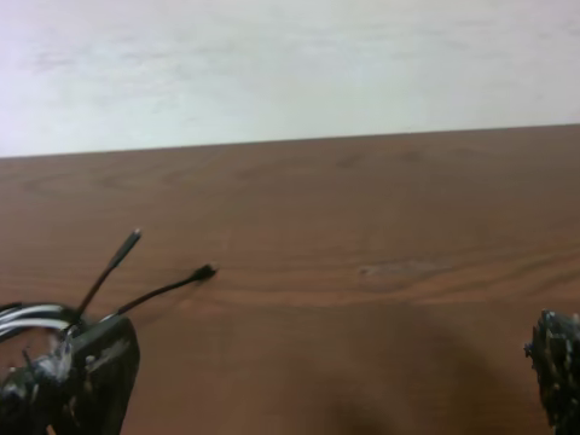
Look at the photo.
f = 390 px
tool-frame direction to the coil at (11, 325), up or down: down
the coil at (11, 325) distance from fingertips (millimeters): 335
